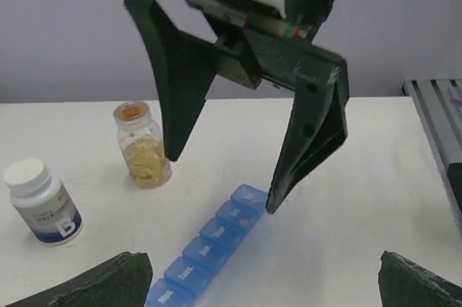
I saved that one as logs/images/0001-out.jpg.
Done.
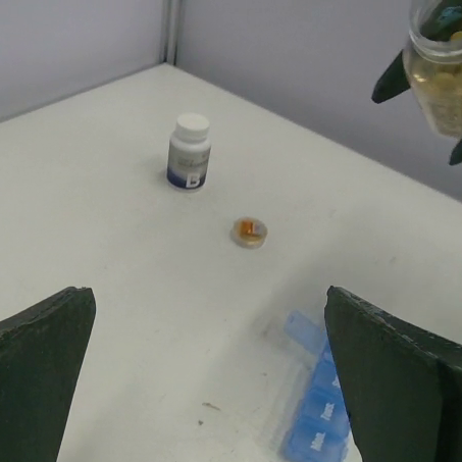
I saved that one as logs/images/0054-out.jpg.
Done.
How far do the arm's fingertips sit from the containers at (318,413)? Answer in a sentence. The distance from the fingertips to the containers at (318,413) is 215mm.
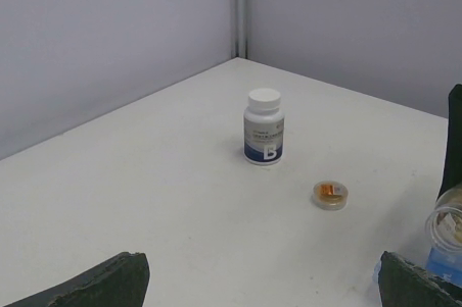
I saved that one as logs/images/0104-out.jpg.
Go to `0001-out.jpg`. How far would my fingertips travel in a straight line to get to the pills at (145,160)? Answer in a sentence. The separation between the fingertips and the pills at (145,160) measures 347mm.
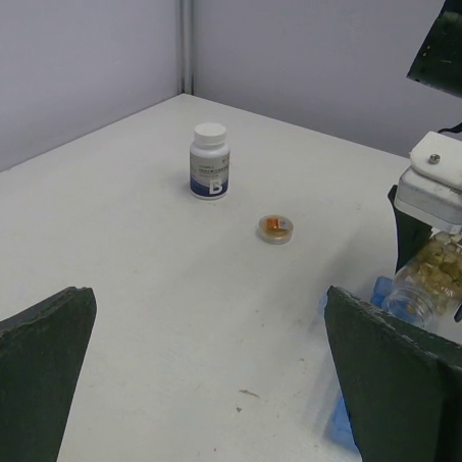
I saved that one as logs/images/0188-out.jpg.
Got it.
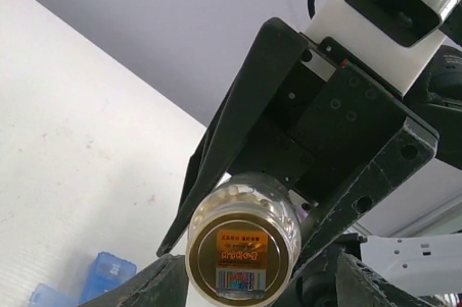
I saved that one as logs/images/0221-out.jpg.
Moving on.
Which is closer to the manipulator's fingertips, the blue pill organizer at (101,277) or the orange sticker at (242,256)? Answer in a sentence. In the comparison of the blue pill organizer at (101,277) and the orange sticker at (242,256), the gripper's nearest is the orange sticker.
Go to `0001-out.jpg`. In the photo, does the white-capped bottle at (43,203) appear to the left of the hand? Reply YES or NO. YES
